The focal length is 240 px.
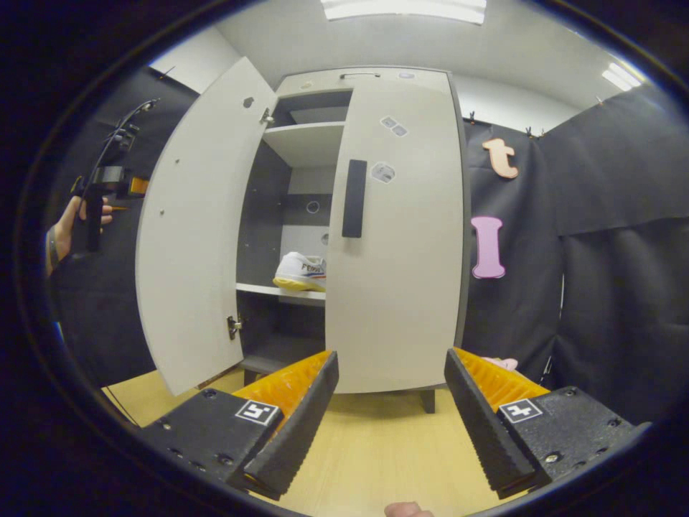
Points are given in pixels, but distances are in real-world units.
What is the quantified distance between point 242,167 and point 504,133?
127.7 centimetres

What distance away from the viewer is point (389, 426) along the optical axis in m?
0.365

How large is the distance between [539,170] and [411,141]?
986 mm

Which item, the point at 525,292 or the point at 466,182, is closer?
the point at 466,182

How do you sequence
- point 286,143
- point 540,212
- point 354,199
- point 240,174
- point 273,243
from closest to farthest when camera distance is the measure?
point 354,199
point 240,174
point 286,143
point 273,243
point 540,212

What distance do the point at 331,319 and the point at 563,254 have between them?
1112mm

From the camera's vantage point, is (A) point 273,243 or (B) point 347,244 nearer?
(B) point 347,244

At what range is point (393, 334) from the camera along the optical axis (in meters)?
0.379

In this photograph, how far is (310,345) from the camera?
59.3cm

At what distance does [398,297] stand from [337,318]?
0.373ft

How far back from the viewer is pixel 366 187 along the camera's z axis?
15.31 inches

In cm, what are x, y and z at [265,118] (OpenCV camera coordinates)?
(-23.1, -41.7, 48.0)

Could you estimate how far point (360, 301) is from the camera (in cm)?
38.5

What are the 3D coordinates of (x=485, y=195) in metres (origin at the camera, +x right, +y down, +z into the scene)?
(0.622, -0.333, 0.858)

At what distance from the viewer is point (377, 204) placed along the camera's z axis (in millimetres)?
388

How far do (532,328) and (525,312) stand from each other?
0.110 m

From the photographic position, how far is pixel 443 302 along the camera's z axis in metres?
0.379

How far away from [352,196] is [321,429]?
1.744ft

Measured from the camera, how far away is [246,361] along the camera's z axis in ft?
1.489

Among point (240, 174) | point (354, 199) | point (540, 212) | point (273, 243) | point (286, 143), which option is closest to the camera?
point (354, 199)

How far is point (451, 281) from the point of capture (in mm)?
381

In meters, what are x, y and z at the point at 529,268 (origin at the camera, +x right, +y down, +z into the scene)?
(0.826, 0.049, 0.790)
